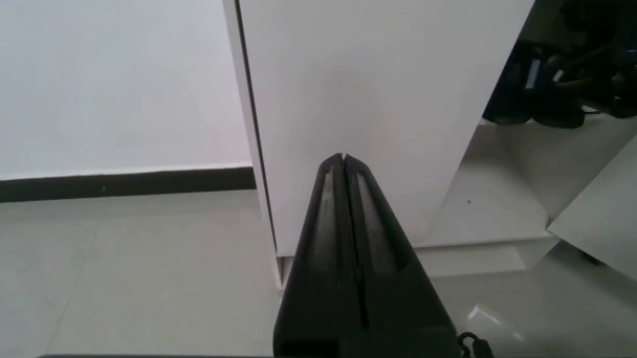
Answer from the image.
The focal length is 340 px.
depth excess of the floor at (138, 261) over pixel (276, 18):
36.1 cm
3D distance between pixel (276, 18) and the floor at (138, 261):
53.1 cm
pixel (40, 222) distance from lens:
63.6 cm
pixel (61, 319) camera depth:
53.8 cm
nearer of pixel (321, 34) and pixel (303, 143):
Pixel (321, 34)
